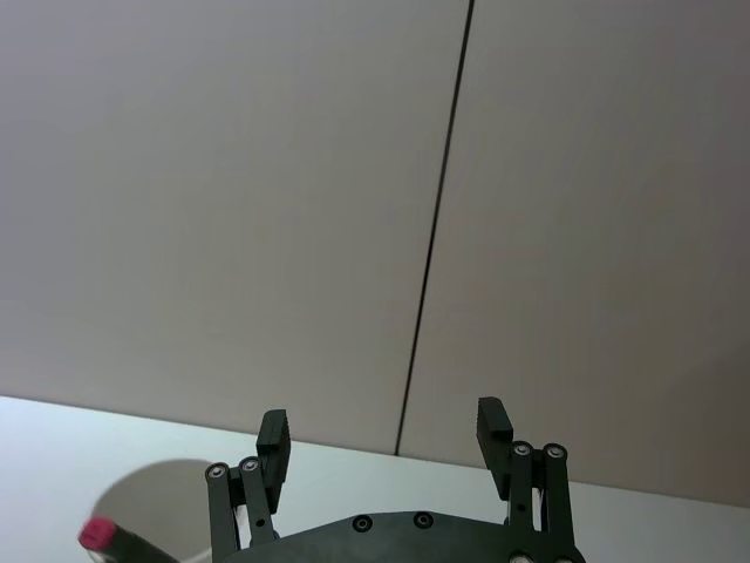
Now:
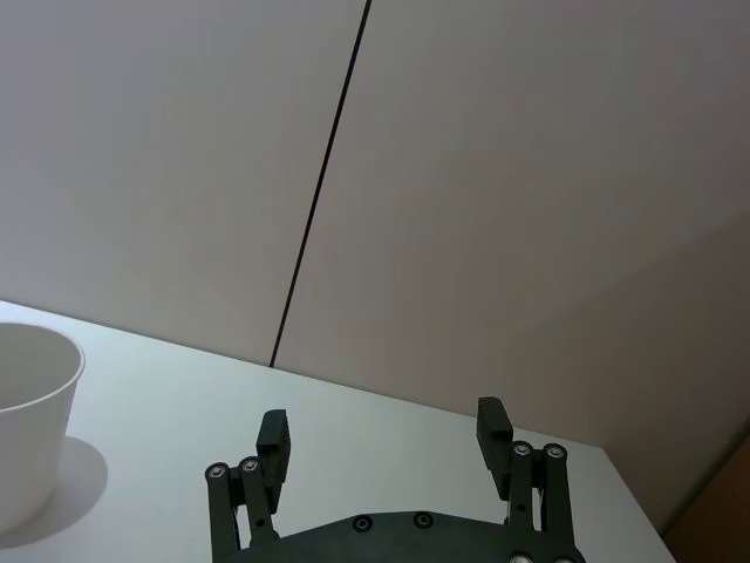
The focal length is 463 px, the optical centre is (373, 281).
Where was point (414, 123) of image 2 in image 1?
[539, 208]
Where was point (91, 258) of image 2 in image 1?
[232, 390]
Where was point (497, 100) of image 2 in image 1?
[628, 167]
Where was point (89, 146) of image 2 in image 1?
[223, 286]
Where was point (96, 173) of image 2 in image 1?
[231, 309]
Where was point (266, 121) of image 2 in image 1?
[387, 234]
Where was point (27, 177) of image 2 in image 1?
[171, 324]
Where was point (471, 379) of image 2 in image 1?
[646, 466]
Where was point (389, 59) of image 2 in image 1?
[504, 151]
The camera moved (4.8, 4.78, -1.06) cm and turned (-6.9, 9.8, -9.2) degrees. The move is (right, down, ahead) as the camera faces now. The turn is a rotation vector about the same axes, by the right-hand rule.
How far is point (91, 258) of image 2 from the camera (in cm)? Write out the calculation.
Match in image 1: (232, 390)
Lens distortion: small
With the camera's turn undone = (232, 390) rotated by (6.9, -9.8, 9.2) degrees = (131, 307)
Shift in y = 307 - 258 = 49 px
Pixels from centre = 307 - 281 = 26 px
Depth = (focal length * move down - pixels from centre * move ahead) / shift = (463 * 4.78 - 26 * (-1.06)) / 49 = (2213.14 - (-27.56)) / 49 = 2240.7 / 49 = 45.7 cm
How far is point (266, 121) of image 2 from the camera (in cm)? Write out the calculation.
Match in image 1: (387, 234)
Lens distortion: small
With the camera's turn undone = (387, 234) rotated by (6.9, -9.8, 9.2) degrees = (319, 173)
Shift in x = 319 - 266 = 53 px
Pixels from centre = 319 - 373 = -54 px
Depth = (focal length * move right - pixels from centre * move ahead) / shift = (463 * 4.8 - (-54) * (-1.06)) / 53 = (2222.4 - 57.24) / 53 = 2165.16 / 53 = 40.9 cm
